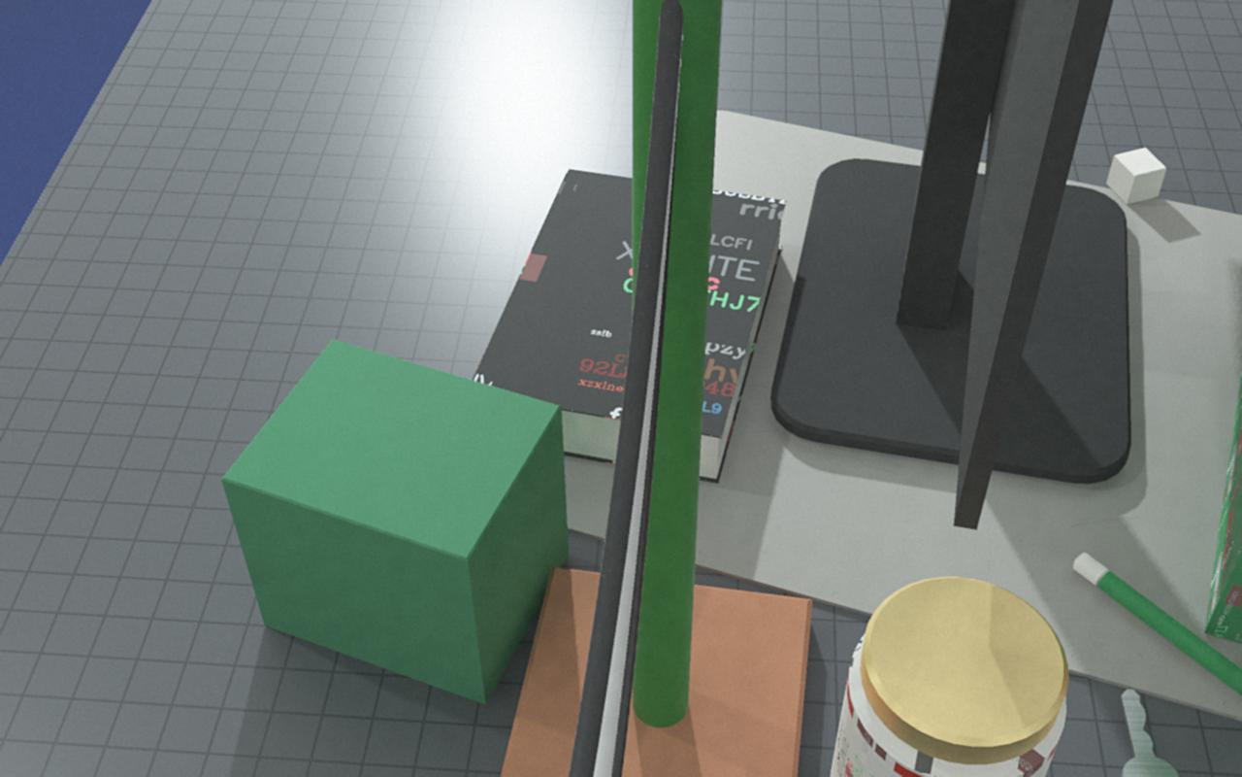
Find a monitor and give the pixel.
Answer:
(915, 335)

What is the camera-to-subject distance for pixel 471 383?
0.605m

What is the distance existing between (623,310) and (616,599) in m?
0.378

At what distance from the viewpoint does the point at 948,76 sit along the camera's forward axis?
0.647 m

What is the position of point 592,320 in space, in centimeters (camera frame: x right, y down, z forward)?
(-1.4, -3.3, 72.3)

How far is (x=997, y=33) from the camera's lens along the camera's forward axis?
2.058 feet

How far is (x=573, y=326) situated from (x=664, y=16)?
368 millimetres

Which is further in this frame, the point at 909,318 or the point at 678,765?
the point at 909,318

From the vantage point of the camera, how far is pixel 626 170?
86.3 centimetres

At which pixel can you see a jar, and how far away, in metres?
(953, 687), 0.480 metres

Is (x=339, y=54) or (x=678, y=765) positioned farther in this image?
(x=339, y=54)

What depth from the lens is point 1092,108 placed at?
0.904m

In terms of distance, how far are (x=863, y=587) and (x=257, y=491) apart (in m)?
0.261

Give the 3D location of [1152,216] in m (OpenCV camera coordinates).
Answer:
(0.296, -0.096, 0.827)

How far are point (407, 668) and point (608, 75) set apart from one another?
453mm

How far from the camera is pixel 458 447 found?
1.903 feet

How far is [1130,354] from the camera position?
0.750 metres

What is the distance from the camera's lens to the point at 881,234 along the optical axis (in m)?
0.801

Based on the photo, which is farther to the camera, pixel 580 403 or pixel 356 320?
pixel 356 320
